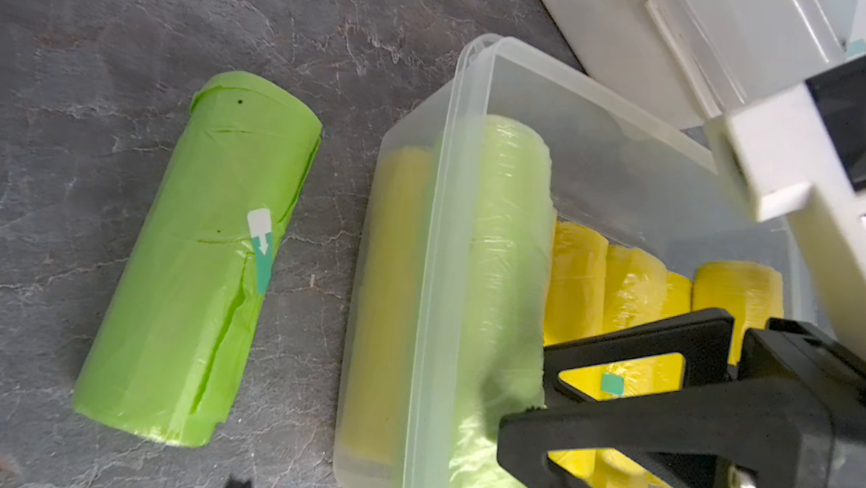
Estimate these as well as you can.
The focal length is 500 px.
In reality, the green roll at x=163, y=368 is 4.7 cm wide.
